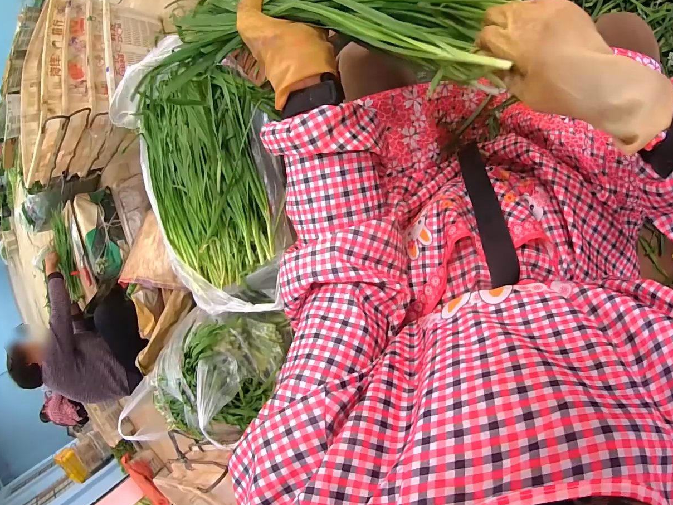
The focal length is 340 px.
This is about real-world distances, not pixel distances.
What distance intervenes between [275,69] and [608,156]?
0.366 m

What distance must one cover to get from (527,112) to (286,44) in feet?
1.041

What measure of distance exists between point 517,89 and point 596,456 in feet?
0.773

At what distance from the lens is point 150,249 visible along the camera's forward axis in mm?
1043

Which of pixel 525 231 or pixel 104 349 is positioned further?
pixel 104 349

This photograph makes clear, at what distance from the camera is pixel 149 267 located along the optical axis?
104.6cm

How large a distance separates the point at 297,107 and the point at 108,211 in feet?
4.387

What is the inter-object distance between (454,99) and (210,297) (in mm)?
576

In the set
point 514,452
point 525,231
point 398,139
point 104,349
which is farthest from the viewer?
point 104,349

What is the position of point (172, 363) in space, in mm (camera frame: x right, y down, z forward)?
(-453, 297, 819)

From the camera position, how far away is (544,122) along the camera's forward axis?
1.093ft

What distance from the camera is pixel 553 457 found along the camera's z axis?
10.3 cm

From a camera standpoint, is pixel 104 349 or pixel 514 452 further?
pixel 104 349

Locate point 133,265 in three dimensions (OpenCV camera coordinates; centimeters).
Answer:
(-80.2, 5.4, 117.2)

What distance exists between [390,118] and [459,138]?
144 mm

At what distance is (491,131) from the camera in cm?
46.4

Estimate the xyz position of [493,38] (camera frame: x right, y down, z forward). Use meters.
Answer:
(0.102, -0.148, 0.182)

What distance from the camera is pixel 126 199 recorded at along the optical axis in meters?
1.273

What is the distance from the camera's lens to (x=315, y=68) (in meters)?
0.263

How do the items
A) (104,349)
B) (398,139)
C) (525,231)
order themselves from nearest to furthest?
(525,231), (398,139), (104,349)

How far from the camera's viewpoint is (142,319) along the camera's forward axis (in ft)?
3.741

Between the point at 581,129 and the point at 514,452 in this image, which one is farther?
the point at 581,129

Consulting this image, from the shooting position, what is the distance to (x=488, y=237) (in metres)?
0.322
